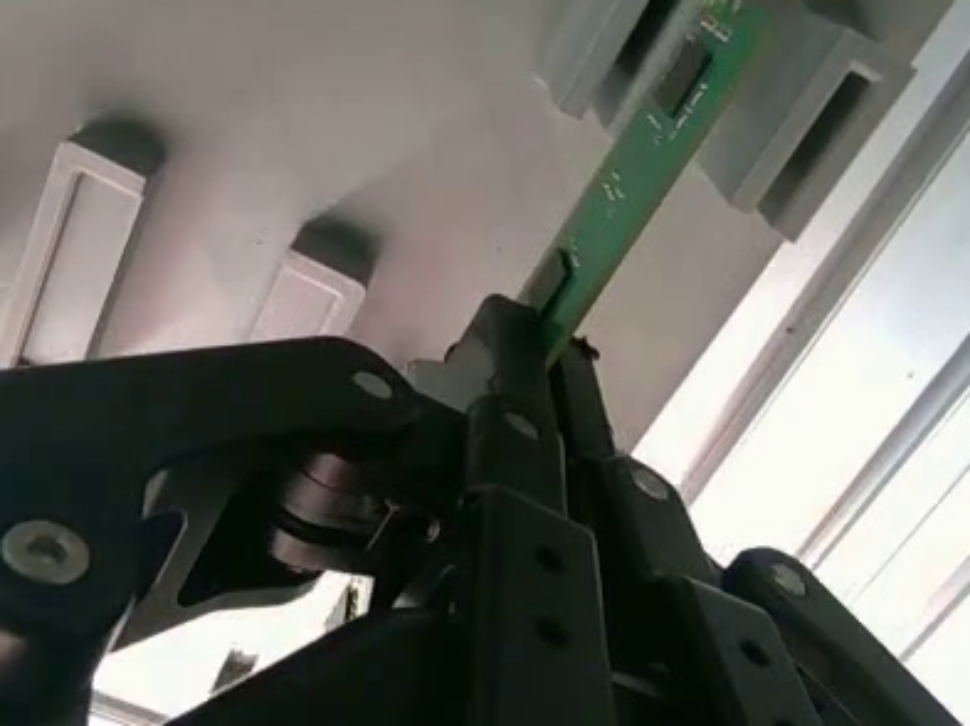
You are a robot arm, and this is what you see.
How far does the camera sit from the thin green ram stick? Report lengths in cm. 15.4 cm, roughly.
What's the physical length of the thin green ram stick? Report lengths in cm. 5.7 cm, roughly.
